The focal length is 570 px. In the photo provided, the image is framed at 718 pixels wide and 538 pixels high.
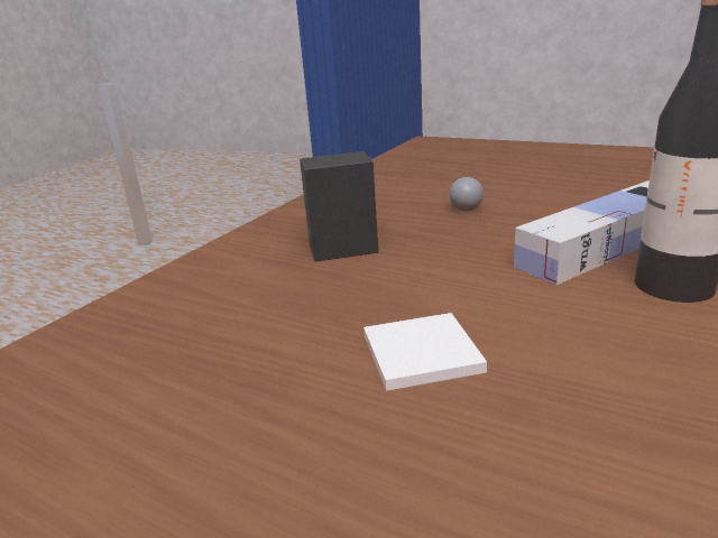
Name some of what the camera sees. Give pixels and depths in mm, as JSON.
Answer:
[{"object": "ball", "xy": [466, 194], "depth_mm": 650}, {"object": "tile", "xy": [423, 351], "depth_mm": 396}, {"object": "box", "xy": [340, 205], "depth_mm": 550}]

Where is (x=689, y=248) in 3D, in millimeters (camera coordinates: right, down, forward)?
(250, -16, 429)

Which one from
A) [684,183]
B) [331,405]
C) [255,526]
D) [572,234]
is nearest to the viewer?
[255,526]

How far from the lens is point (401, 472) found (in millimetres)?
307

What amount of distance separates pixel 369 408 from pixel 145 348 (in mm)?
195

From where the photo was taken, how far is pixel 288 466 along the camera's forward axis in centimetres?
31.6

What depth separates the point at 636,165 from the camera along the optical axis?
796mm

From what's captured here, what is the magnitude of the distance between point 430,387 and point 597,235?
0.231 m

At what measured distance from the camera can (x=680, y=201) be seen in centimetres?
42.0

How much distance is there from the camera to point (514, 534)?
267mm

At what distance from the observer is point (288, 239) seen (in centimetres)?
63.2

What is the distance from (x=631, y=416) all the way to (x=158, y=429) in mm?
286

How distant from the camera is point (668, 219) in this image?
430mm

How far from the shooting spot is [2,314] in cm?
200.6

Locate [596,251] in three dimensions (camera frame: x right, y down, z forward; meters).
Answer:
(0.211, -0.015, 0.504)

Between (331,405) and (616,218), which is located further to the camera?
(616,218)

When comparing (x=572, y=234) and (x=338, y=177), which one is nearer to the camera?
(x=572, y=234)

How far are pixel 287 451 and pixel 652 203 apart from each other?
1.087ft
